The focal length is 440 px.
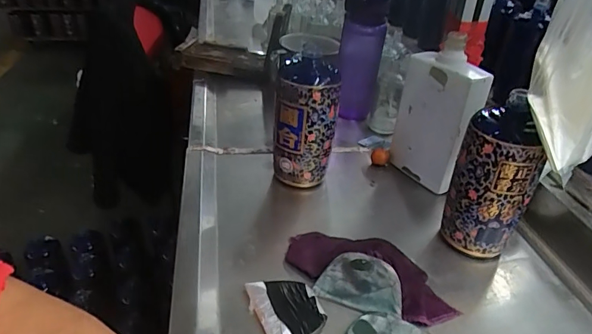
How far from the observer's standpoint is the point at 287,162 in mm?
584

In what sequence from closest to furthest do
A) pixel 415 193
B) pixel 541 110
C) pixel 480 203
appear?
pixel 541 110 < pixel 480 203 < pixel 415 193

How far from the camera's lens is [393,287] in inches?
16.96

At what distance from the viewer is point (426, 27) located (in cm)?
116.0

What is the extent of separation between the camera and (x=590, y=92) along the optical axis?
38.0 cm

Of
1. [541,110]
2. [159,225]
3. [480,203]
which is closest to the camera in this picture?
[541,110]

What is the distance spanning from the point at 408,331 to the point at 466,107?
29.2cm

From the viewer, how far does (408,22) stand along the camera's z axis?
1.197 meters

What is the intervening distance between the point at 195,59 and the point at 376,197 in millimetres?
515

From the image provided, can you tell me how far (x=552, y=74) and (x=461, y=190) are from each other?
0.145 m

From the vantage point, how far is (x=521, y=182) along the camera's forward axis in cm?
44.2

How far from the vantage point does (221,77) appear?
92.1 centimetres

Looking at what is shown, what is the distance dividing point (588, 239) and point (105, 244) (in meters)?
1.011

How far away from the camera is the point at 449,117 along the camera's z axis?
0.571 m

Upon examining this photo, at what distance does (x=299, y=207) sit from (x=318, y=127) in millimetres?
126

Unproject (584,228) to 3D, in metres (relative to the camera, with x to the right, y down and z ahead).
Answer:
(0.344, 0.073, 0.519)

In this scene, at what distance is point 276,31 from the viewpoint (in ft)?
2.833

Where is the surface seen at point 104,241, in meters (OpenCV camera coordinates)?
(-0.479, 0.187, 1.089)

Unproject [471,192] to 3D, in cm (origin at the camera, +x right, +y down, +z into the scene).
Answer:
(18.7, 2.7, 46.4)

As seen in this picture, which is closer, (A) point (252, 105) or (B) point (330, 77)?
(B) point (330, 77)

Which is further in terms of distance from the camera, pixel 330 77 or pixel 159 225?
pixel 159 225

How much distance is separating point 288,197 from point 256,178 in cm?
7.9
